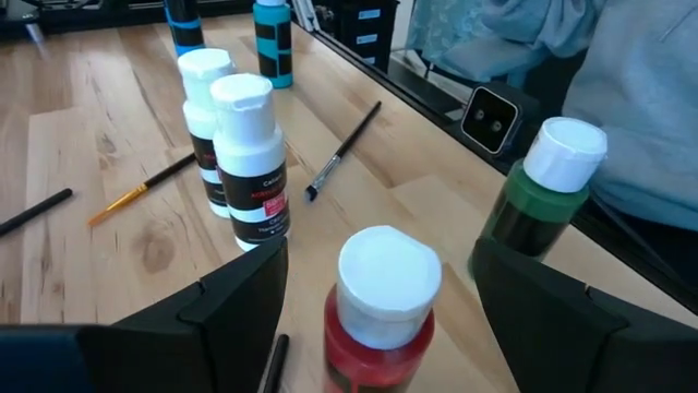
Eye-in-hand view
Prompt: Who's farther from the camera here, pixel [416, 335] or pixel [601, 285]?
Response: pixel [601, 285]

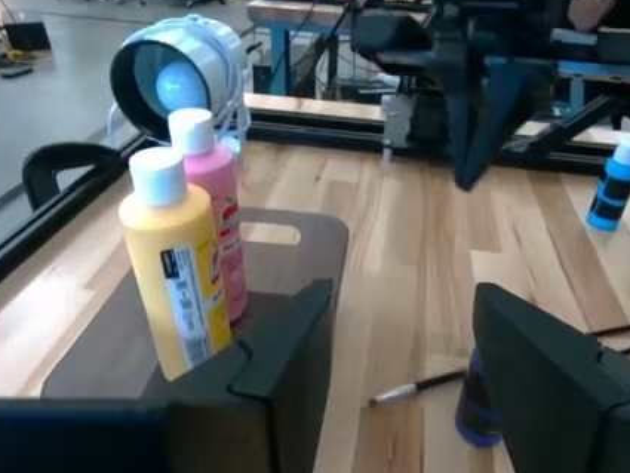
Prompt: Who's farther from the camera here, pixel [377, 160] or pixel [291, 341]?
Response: pixel [377, 160]

